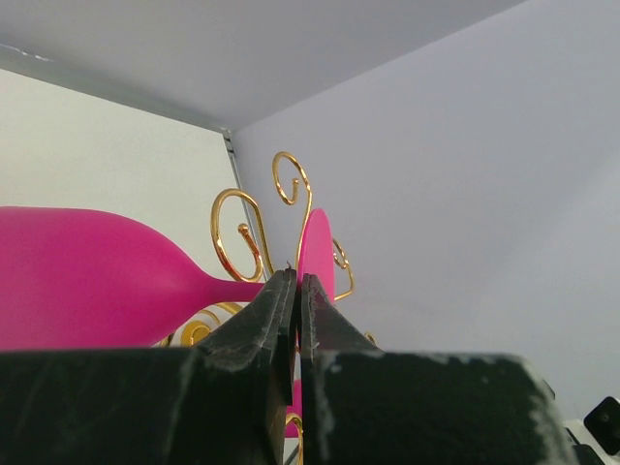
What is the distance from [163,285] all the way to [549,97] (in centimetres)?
80.5

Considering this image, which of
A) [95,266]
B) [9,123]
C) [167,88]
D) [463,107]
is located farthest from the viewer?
[463,107]

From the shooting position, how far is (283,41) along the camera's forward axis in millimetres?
621

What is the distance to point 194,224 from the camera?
69.4 centimetres

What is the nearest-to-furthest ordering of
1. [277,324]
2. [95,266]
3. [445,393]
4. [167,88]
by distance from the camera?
[445,393], [277,324], [95,266], [167,88]

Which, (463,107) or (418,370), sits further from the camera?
(463,107)

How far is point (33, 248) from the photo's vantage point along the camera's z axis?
116mm

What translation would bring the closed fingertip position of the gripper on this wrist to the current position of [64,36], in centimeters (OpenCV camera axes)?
(-31.7, -27.3, 33.3)

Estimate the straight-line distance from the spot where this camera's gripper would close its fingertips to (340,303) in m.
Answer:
0.744

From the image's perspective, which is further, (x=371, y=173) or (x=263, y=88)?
(x=371, y=173)

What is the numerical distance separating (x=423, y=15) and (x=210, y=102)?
17.03 inches

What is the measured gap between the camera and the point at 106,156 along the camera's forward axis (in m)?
0.558

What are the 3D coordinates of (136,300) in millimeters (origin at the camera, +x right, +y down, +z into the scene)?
(-58, 21, 123)

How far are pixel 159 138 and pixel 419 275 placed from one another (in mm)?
582

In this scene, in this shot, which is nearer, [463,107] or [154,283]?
[154,283]

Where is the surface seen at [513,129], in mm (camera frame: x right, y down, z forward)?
(387, -207, 729)

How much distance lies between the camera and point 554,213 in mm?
717

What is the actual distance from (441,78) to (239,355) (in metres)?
0.824

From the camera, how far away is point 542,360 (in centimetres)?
74.2

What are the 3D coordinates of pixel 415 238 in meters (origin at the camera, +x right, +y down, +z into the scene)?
(0.216, 0.005, 0.811)

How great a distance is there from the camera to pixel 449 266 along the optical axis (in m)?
0.790

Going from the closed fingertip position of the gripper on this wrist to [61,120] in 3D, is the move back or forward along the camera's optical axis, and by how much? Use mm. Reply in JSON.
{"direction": "forward", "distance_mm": 358}

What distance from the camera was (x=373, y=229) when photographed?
0.839 metres

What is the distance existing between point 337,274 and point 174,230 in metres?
0.389

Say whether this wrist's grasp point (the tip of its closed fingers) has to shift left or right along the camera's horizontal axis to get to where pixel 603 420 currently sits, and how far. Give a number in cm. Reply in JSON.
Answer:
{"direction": "right", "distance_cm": 27.8}

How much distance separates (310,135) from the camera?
87.8 centimetres

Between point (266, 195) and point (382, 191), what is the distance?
28.1 cm
